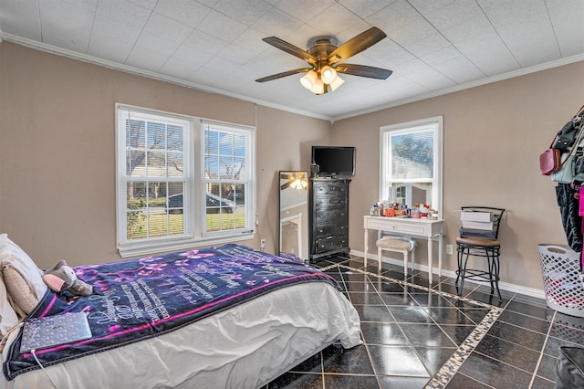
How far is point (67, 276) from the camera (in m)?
1.680
